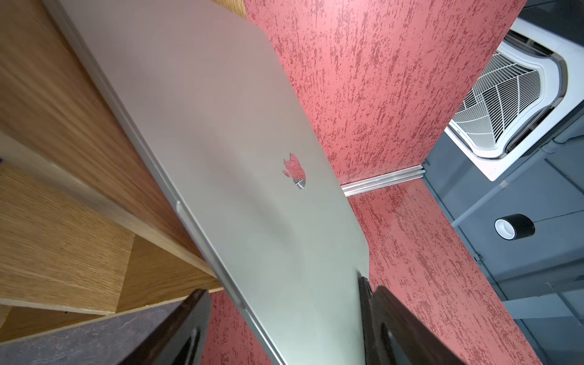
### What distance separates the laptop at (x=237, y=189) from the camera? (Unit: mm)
114

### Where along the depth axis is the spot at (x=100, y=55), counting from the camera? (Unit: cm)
8.0

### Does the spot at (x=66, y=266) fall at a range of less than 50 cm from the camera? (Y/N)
Y.

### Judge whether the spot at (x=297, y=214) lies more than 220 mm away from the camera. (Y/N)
N.

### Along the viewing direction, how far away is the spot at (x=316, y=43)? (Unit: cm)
38.0

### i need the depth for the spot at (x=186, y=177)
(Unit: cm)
9.1

